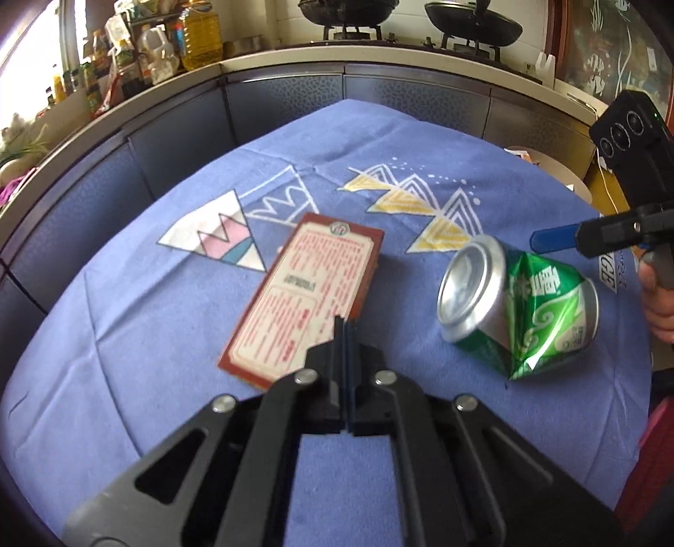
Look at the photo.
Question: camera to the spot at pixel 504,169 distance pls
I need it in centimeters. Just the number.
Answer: 25.5

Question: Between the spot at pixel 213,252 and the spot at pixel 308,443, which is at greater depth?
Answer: spot at pixel 213,252

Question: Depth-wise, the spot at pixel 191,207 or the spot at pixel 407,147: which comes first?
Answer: spot at pixel 191,207

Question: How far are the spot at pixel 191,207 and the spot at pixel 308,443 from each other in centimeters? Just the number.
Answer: 22.6

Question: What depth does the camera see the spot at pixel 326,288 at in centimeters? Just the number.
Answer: 14.3

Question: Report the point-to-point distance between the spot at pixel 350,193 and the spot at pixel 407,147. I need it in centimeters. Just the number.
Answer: 12.5

